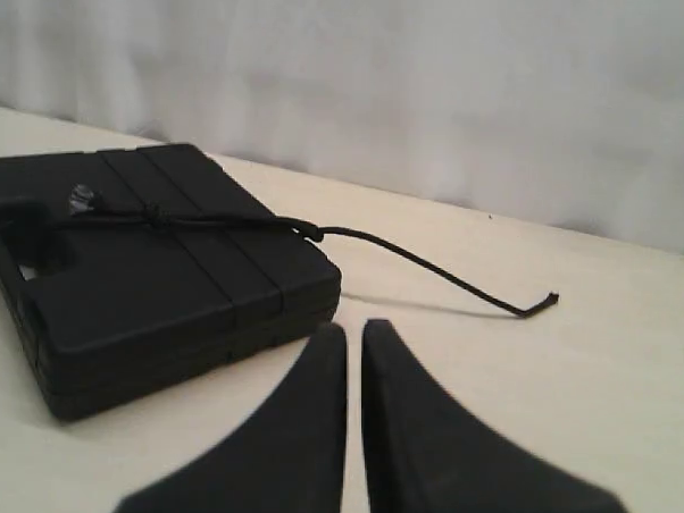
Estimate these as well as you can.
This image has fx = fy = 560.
[request] At which pixel can you see a small knot, and how far away, in cm?
[reply] (152,217), 42.4cm
[request] The point at (33,188) and the point at (330,48): which of them is farther from the lens?
[reply] It would be the point at (330,48).
